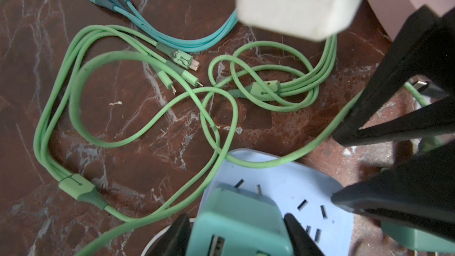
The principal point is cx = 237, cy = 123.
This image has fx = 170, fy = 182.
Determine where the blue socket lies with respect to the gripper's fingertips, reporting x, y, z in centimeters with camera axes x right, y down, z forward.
(3.2, -1.7, 1.8)

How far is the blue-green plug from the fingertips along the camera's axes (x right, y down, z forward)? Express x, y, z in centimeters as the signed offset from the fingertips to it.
(0.2, -0.9, -2.7)

